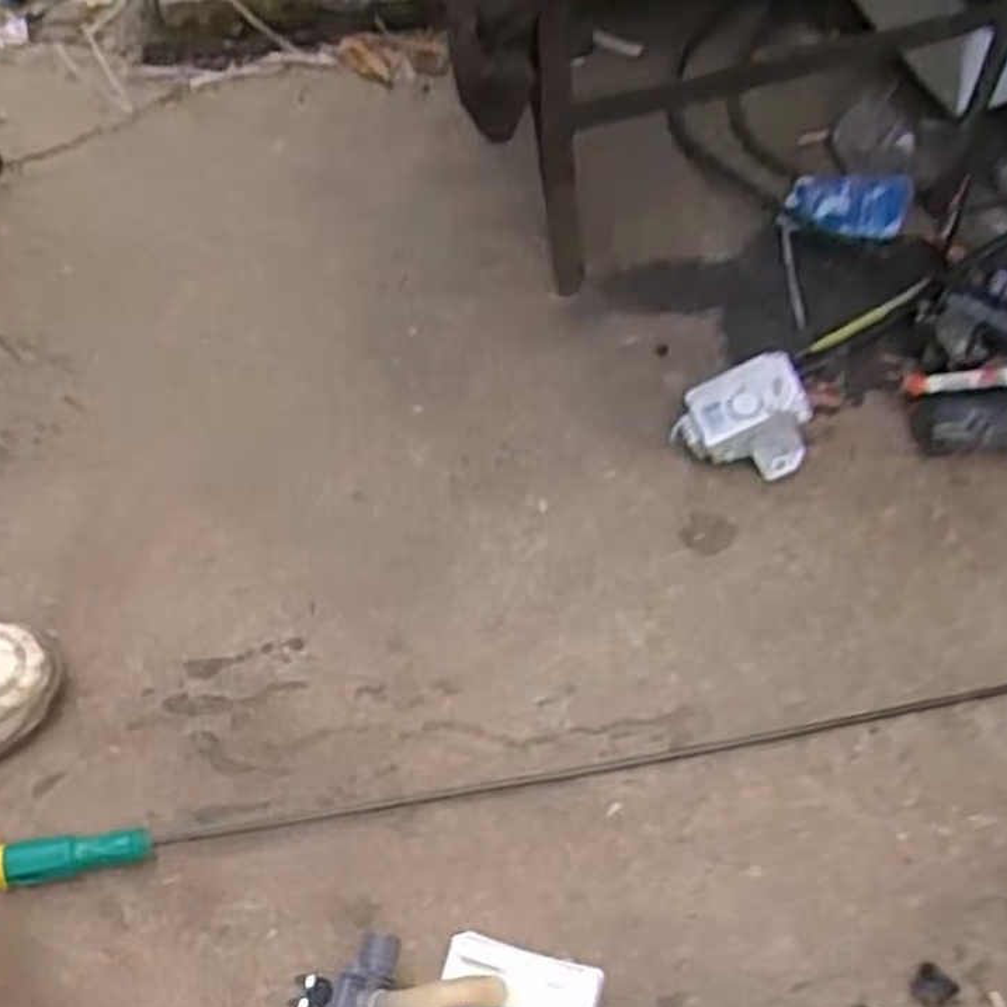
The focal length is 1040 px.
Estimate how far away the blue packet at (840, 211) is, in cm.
95.2
